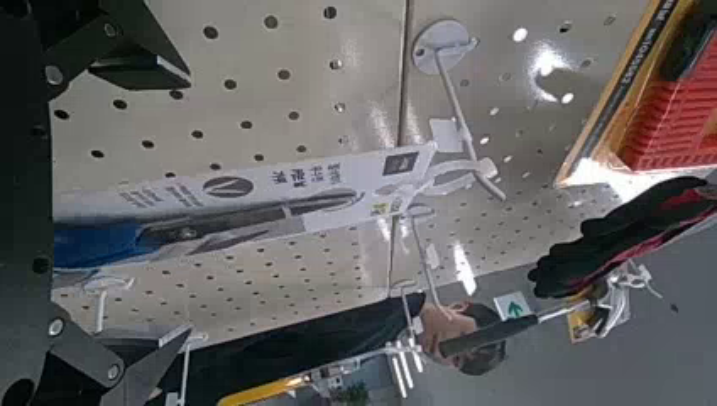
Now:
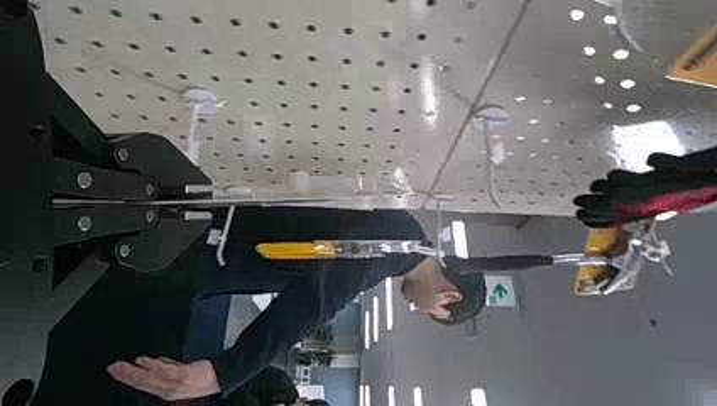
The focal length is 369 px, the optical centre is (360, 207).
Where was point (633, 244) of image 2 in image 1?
[611, 281]
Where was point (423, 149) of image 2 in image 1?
[363, 255]
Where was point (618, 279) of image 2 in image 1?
[611, 317]
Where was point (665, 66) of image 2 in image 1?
[568, 130]
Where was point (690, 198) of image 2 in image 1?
[643, 247]
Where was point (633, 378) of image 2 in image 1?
[677, 369]
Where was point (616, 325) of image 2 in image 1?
[640, 317]
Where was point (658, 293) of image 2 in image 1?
[669, 274]
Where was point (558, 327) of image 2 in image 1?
hidden
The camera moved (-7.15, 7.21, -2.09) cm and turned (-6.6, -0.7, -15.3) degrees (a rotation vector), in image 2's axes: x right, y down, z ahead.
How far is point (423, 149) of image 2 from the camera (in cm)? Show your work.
Same point in image 1: (363, 255)
Lens distortion: small
With the camera's turn undone = (363, 255) rotated by (6.6, 0.7, 15.3) degrees = (360, 212)
Parallax in x = 360 - 423 = -63 px
Pixels from centre = 360 - 360 = 0 px
Depth = (focal length · move right - pixels from centre · move ahead) / parallax = (369 · (-7.15) - 0 · (-2.09)) / (-63) = (-2638.35 - 0) / (-63) = -2638.35 / (-63) = 41.9 cm
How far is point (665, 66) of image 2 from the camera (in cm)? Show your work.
Same point in image 1: (568, 130)
Lens distortion: small
With the camera's turn undone = (568, 130) rotated by (6.6, 0.7, 15.3) degrees = (598, 145)
Parallax in y = 145 - 66 = 79 px
Pixels from centre = 145 - 207 = -62 px
Depth = (focal length · move down - pixels from centre · move ahead) / parallax = (369 · 7.21 - (-62) · (-2.09)) / 79 = (2660.49 - 129.58) / 79 = 2530.91 / 79 = 32.0 cm
